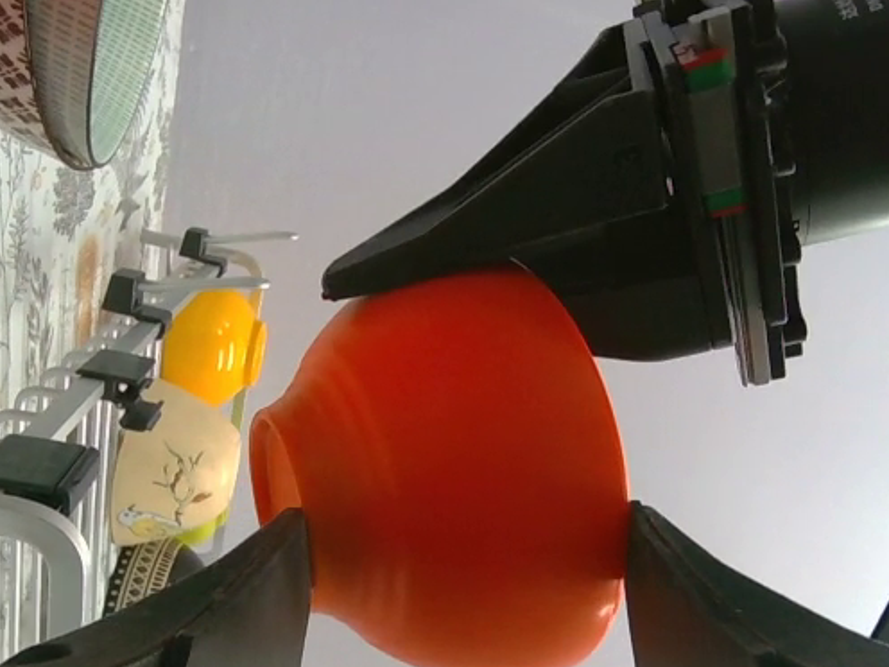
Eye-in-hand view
To bring the white patterned bowl near (65, 58) over to the red bowl near (443, 440), does the robot need to move it down or up in the image?
A. down
B. up
A
Which direction, right or left, would a robot push the white patterned bowl near (65, 58) to get it to the red bowl near (443, 440)?
A. left
B. right
B
